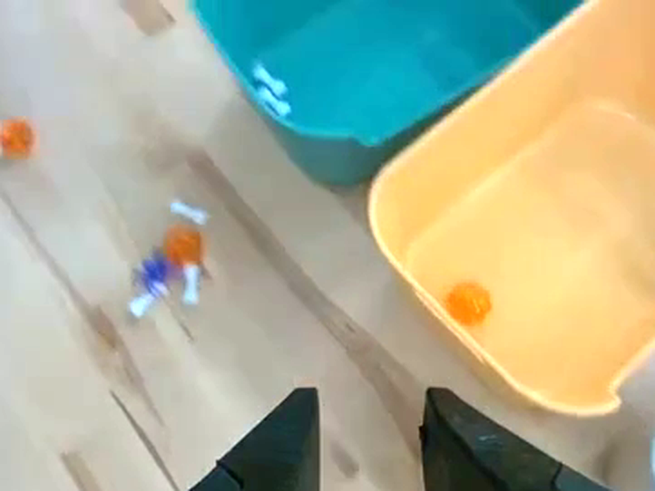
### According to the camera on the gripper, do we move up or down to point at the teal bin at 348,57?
up

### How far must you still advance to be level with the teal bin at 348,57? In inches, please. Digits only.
12.7

